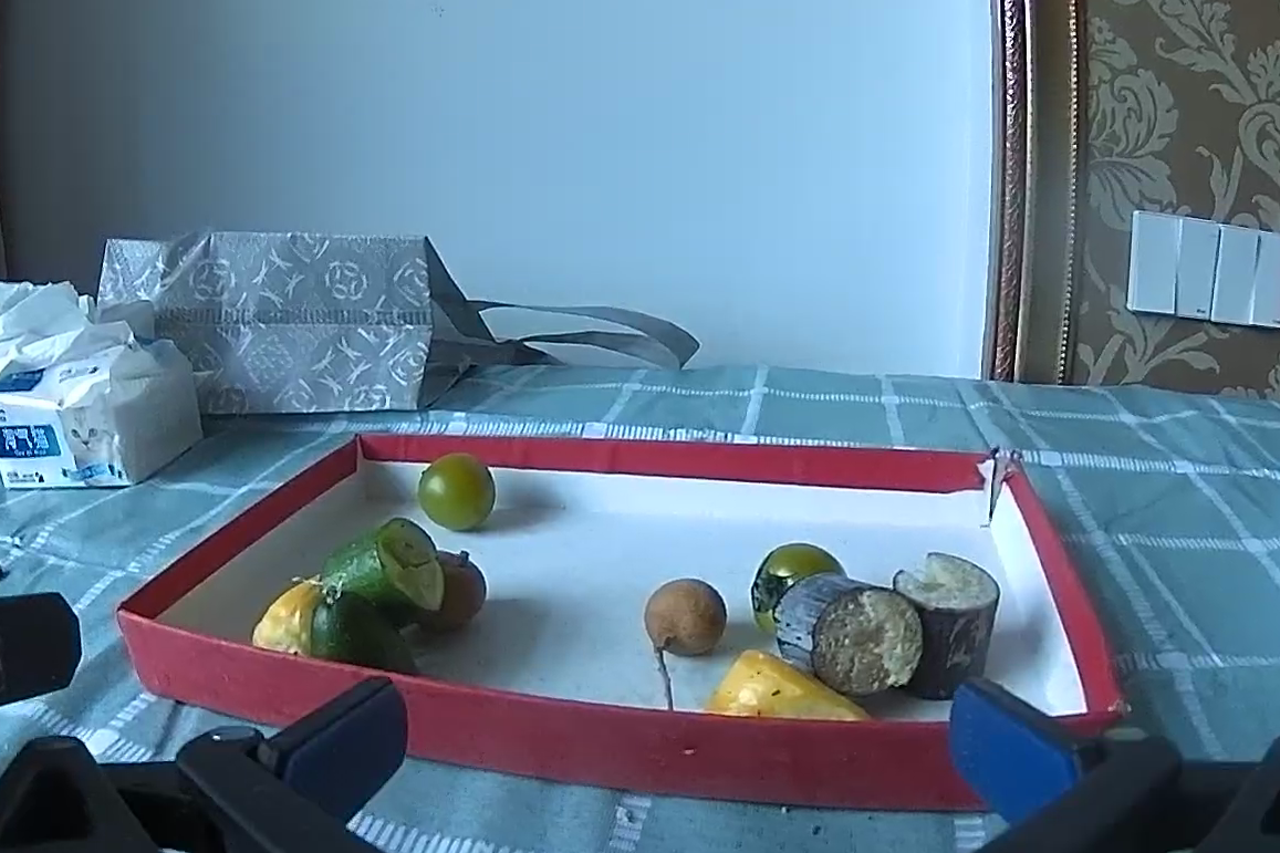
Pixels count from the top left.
Tell me which of the tray and the brown fruit @ x=685, y=615 sits nearer to the lens. Answer in a sentence.
Answer: That would be the tray.
Estimate the brown fruit @ x=685, y=615's real width, not how big it looks in the image. I need it in centimetres. Tell me briefly.
Answer: roughly 2.7 cm
